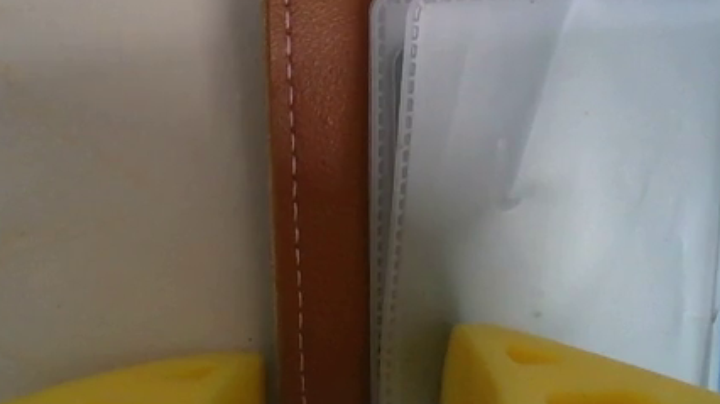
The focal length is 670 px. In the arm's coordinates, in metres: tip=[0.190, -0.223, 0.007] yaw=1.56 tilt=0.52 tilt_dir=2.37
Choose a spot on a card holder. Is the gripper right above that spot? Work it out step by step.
Card holder: at (325, 212)
Spot straight below the gripper: (351, 354)
Error right in the picture: about -0.005 m
Error up in the picture: about 0.023 m
Picture right, in the arm's axes = (cos(yaw), sin(yaw)) = (cos(1.56), sin(1.56)) = (0.011, 1.000)
Picture up, in the arm's axes = (-sin(yaw), cos(yaw)) = (-1.000, 0.011)
Move = error right * picture right + error up * picture up = -0.005 * (0.011, 1.000) + 0.023 * (-1.000, 0.011) = (-0.023, -0.005) m
Goal = tip + move = (0.190, -0.223) + (-0.023, -0.005) = (0.167, -0.228) m
Distance to move = sqrt((-0.023)^2 + (-0.005)^2) = 0.024 m
Lined up (within 0.02 m)? 0.024 >= 0.02, so no
